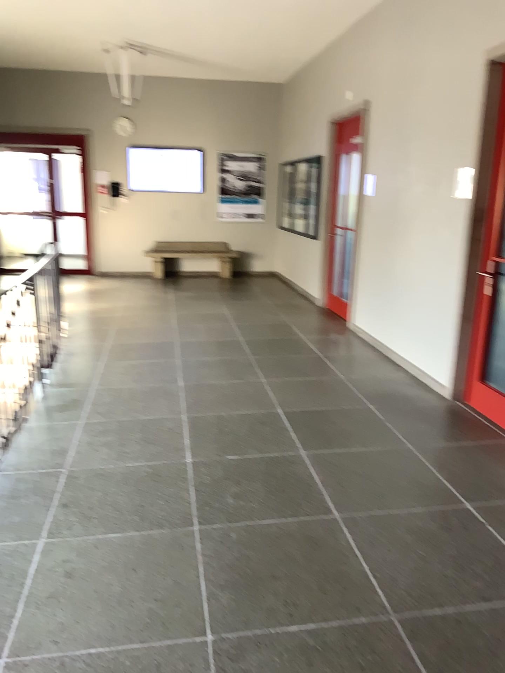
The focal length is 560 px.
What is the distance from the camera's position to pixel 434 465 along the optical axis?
3.26 metres

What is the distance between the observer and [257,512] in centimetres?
275

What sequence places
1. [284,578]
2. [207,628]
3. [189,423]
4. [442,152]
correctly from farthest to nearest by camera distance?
[442,152] > [189,423] > [284,578] > [207,628]

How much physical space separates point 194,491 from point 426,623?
130cm

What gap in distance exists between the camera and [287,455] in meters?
3.36

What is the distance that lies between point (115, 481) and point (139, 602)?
96 cm

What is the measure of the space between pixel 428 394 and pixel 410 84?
8.70ft

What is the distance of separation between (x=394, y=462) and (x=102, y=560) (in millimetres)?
1737

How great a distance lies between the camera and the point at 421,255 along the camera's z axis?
4.71m

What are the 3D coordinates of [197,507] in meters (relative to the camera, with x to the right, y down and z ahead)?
(-0.28, 0.86, 2.79)

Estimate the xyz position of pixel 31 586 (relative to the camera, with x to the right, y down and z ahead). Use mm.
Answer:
(-878, 996, 2221)

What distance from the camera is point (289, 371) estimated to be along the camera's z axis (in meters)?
4.92

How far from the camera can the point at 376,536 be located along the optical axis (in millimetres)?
2576

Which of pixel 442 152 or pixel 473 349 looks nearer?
pixel 473 349

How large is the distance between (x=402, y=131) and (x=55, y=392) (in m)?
3.67

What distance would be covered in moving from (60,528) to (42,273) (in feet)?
7.74

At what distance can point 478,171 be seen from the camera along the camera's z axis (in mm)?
3875

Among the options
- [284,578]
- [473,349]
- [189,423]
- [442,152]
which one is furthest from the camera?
[442,152]

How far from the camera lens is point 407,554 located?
2451 millimetres

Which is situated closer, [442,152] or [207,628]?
[207,628]

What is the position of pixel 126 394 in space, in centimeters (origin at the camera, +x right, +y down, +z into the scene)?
(-97, 46, 428)

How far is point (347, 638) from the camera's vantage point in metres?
1.99
